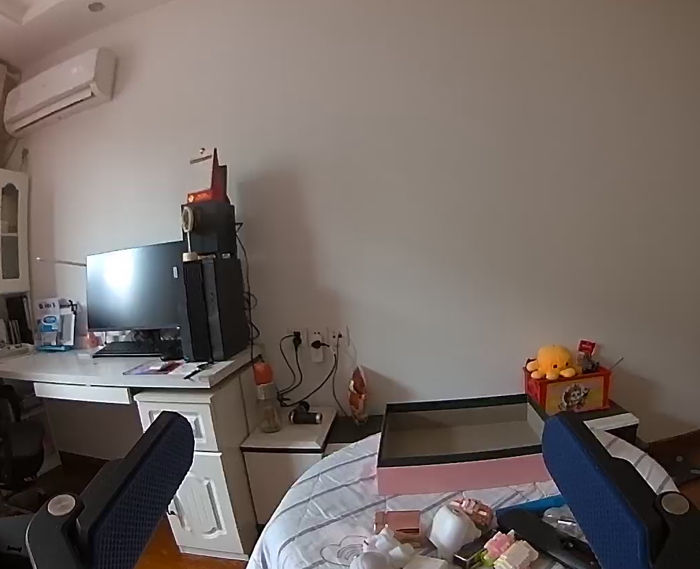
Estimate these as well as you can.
For pixel (458, 451) versus pixel (219, 187), closer to the camera is pixel (458, 451).
The distance between the lens and pixel (83, 17) is 1.66 meters.
From the viewpoint of this photo, pixel (406, 140) is 1.67 meters away.
Looking through the camera, pixel (96, 504) is about 0.07 meters away.
